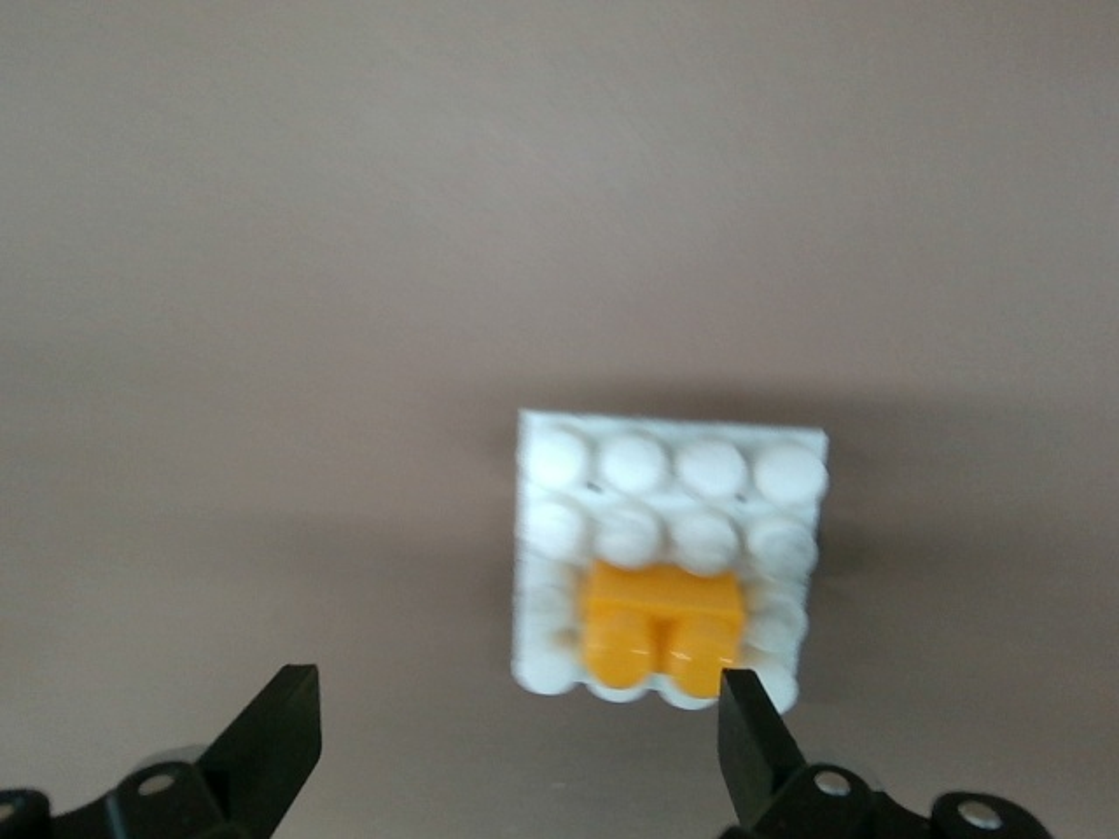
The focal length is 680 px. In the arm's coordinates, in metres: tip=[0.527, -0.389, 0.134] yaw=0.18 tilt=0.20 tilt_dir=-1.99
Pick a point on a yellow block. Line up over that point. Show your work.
Yellow block: at (661, 619)
Spot straight below the gripper: (573, 501)
Gap right in the image ≈ 0.037 m
Gap up in the image ≈ -0.039 m
Image right, in the arm's axes = (cos(yaw), sin(yaw)) = (cos(0.18), sin(0.18)) = (0.984, 0.179)
Image up, in the arm's axes = (-sin(yaw), cos(yaw)) = (-0.179, 0.984)
Move = gap right × image right + gap up × image up = 0.037 × (0.984, 0.179) + (-0.039) × (-0.179, 0.984) = (0.043, -0.032) m
New position = tip + move = (0.527, -0.389) + (0.043, -0.032) = (0.570, -0.421) m
Length of the move = √(0.043² + (-0.032)²) = 0.054 m
Already lined up (within 0.02 m)? 0.054 ≥ 0.02, so no
